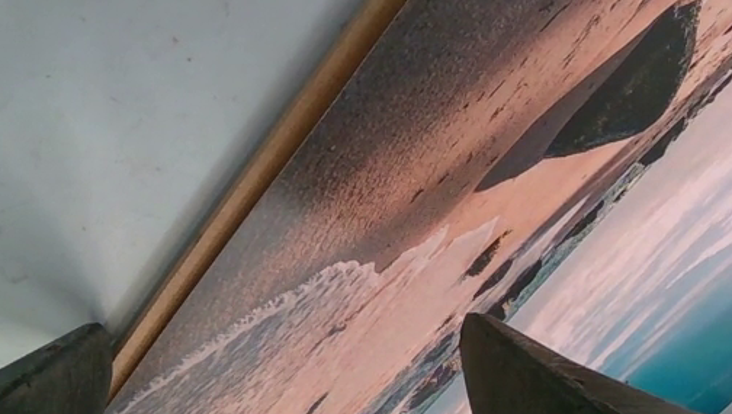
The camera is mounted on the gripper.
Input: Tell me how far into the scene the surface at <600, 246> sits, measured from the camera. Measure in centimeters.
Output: 21.2 cm.
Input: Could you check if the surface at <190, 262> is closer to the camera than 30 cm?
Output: Yes.
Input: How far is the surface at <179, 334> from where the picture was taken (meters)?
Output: 0.150 m.
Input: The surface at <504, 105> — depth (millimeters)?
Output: 161 mm.
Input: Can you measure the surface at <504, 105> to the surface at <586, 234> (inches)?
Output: 2.5 in.
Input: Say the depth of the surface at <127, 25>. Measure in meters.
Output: 0.110 m.
